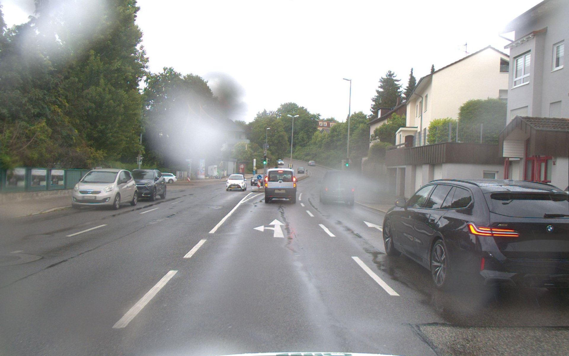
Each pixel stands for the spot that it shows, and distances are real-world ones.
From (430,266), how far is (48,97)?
73.3 ft

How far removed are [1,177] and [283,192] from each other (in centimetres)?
1322

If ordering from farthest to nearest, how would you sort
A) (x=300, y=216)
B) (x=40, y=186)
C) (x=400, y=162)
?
(x=400, y=162), (x=40, y=186), (x=300, y=216)

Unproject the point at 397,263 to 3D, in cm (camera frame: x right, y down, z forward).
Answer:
(197, 153, 869)

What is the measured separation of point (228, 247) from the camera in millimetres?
10345

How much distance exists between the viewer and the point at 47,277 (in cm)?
707

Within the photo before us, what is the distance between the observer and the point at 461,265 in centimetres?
550

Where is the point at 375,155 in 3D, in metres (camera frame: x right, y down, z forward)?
(9.05, -2.01, 50.00)

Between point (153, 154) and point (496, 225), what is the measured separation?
71.3 metres

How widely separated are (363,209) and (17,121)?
1589 centimetres

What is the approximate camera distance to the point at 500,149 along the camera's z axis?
22332mm

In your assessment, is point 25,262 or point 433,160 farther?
point 433,160

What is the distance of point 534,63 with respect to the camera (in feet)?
81.1

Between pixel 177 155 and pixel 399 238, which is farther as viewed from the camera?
pixel 177 155

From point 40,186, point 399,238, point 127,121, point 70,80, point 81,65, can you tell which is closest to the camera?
point 399,238

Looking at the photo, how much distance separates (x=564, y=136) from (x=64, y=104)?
24.3 m

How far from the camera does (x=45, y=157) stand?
2178cm

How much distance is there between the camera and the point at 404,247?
28.6 ft

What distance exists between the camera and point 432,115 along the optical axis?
37.9m

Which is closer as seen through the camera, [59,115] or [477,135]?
[59,115]

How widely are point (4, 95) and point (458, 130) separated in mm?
24093

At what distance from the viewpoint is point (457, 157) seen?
27.0 m

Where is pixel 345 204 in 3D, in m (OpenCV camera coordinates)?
(3.11, 1.54, 26.48)
